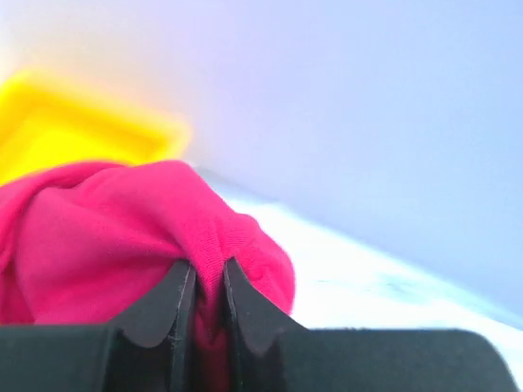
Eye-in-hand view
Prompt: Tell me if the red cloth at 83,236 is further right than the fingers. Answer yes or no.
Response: no

